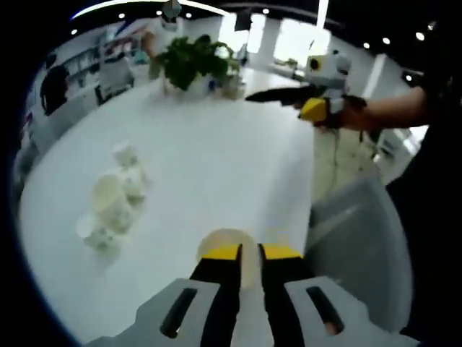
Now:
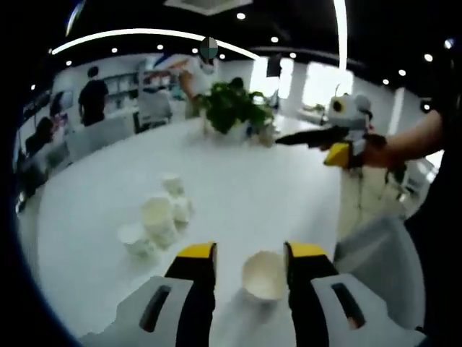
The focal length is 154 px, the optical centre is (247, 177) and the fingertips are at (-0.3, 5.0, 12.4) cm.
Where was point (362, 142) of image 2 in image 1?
[340, 101]
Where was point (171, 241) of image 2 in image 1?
[127, 221]
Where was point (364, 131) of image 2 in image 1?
[342, 91]
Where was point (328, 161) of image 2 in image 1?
[301, 116]
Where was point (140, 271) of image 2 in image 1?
[102, 265]
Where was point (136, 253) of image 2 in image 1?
[95, 247]
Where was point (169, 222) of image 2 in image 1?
[120, 201]
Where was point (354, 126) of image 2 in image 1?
[332, 85]
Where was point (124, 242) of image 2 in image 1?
[82, 236]
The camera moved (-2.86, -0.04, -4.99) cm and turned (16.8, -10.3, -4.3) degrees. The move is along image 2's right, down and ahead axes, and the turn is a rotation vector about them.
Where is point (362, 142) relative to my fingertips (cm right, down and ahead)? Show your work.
Match in image 1: (340, 101)
Lens distortion: too large to triangulate
Depth by eye ≈ 18.2 cm
Right of the camera ≈ 17.7 cm
Down from the camera ≈ -5.4 cm
Offset = (right, down, depth) - fingertips = (17.7, -5.4, 18.2) - (-0.3, 5.0, 12.4) = (18.0, -10.4, 5.8) cm
Between the fingers? no
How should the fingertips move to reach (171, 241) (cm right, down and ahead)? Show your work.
Match in image 1: (127, 221)
Lens distortion: too large to triangulate
Depth by eye ≈ 26.9 cm
Right of the camera ≈ -15.5 cm
Down from the camera ≈ 12.9 cm
Offset = (right, down, depth) - fingertips = (-15.5, 12.9, 26.9) - (-0.3, 5.0, 12.4) = (-15.2, 7.9, 14.5) cm
Between the fingers? no
